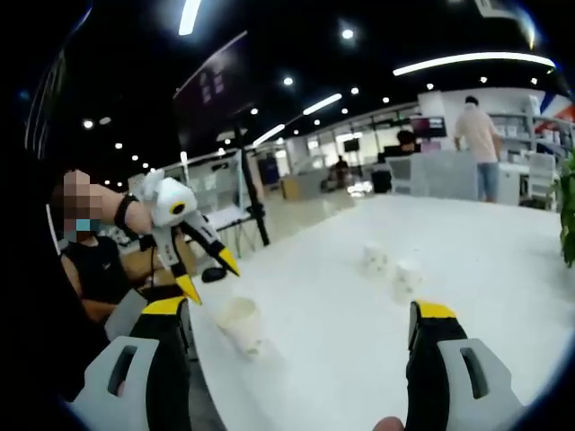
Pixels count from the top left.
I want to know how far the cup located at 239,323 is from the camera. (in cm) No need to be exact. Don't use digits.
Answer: twenty-three centimetres
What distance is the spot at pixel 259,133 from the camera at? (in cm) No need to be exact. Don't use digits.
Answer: five hundred thirty-nine centimetres
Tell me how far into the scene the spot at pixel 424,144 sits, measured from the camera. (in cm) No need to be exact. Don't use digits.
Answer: two hundred twenty-nine centimetres
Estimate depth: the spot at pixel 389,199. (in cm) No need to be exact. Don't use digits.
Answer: one hundred five centimetres
